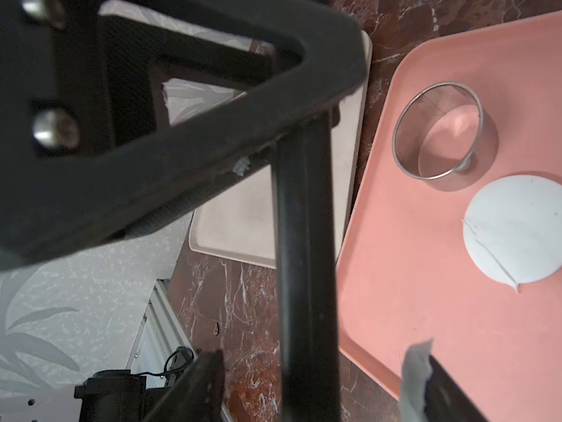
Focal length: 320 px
**Moving the thin round white dumpling wrapper toward the handle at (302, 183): is that a move to the left or to the right in this view?**
left

**In this image, which way should the gripper move vertically to get farther from the handle? Answer up or down.**
down

